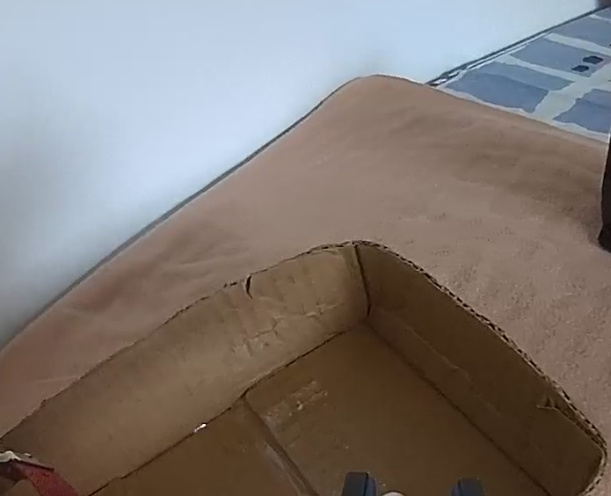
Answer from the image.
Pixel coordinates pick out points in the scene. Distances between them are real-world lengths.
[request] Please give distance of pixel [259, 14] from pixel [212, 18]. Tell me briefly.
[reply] Around 4.8 cm, point to point.
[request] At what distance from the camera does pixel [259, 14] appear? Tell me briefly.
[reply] About 44.7 cm.
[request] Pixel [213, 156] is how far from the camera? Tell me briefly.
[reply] About 47.2 cm from the camera.
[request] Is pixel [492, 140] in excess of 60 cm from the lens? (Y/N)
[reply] N.
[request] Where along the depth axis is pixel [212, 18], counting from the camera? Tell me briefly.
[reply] 41.8 cm.
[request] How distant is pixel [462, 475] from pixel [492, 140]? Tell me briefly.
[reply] Roughly 30.9 cm in a straight line.
